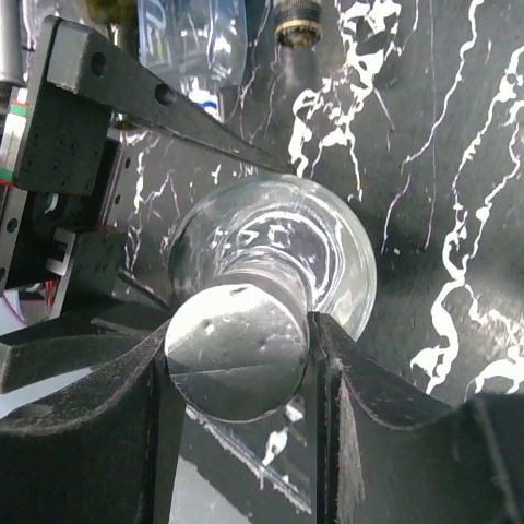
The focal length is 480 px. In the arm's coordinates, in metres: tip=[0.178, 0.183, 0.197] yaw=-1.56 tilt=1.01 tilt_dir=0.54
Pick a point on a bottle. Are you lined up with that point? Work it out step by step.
Bottle: at (229, 366)
Where the gripper would land if lowered straight down: (441, 282)
Offset right in the image ≈ 0.021 m (measured in the arm's xy plane; from this camera angle, the point appears left of the landing spot)
Offset up in the image ≈ -0.004 m
Image right, in the arm's axes = (cos(yaw), sin(yaw)) = (cos(-1.56), sin(-1.56)) = (0.011, -1.000)
Image up, in the arm's axes = (-sin(yaw), cos(yaw)) = (1.000, 0.011)
Move = offset right × image right + offset up × image up = 0.021 × (0.011, -1.000) + (-0.004) × (1.000, 0.011) = (-0.004, -0.021) m
Goal = tip + move = (0.178, 0.183) + (-0.004, -0.021) = (0.174, 0.162) m
Distance to move = √((-0.004)² + (-0.021)²) = 0.021 m
Lined up (within 0.02 m)? 0.021 ≥ 0.02, so no
